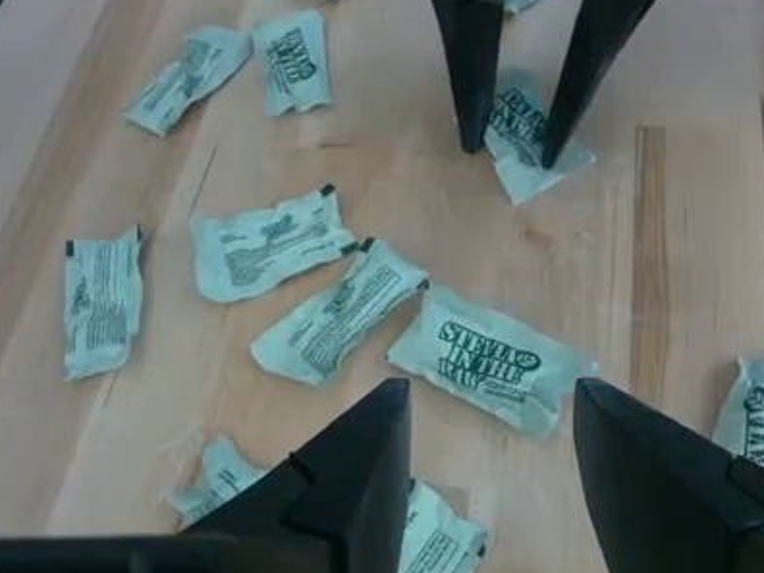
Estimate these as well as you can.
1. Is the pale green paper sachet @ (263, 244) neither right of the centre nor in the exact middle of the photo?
yes
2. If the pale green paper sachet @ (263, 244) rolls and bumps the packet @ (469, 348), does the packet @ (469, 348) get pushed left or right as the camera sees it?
right
